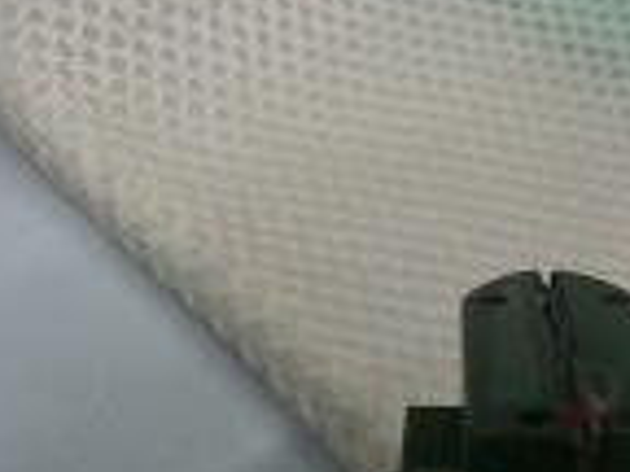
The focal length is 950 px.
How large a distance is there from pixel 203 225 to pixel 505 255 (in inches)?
1.89

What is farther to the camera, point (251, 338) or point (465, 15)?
point (465, 15)

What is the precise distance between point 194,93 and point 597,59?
73mm

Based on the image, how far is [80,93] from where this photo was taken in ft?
0.529

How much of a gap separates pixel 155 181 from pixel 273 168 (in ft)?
0.061

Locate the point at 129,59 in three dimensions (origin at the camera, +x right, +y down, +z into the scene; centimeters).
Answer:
(-2.9, -2.8, 16.4)

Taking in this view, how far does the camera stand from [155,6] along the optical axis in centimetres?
16.7

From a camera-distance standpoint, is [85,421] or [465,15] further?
[465,15]

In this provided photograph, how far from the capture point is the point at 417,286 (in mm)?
148

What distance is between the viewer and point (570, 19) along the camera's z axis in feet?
0.582

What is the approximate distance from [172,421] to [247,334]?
16 millimetres

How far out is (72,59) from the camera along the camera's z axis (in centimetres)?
16.3

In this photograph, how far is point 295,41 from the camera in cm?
17.1

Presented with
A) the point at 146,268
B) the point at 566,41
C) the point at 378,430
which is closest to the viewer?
the point at 378,430

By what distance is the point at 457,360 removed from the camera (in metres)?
0.141

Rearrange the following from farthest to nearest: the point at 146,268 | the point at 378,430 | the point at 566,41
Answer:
the point at 566,41 → the point at 146,268 → the point at 378,430

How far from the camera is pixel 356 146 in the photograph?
0.163 metres

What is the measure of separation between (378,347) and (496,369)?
5.6cm

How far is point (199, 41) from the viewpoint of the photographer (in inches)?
6.59

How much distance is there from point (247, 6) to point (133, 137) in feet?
0.103

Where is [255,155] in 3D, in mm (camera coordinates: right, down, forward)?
(-9, -13, 161)

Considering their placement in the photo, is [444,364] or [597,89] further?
[597,89]

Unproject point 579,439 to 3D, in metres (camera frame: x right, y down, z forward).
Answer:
(0.022, 0.017, 0.076)
